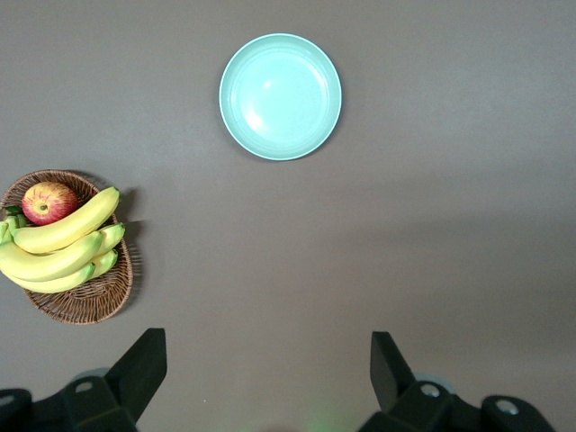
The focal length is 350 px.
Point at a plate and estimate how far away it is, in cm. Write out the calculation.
Pixel: (281, 90)
Edge pixels: (280, 33), (280, 159)
Size in pixels = 159 - 33 = 126 px
Physical size: about 19.7 cm
Distance from the camera = focal length * physical size / size in pixels = 350 * 19.7 / 126 = 54.7 cm
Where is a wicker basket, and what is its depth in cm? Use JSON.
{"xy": [93, 301], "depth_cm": 63.5}
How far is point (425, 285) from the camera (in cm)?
64.8
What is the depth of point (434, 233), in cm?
63.1
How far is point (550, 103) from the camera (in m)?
0.597
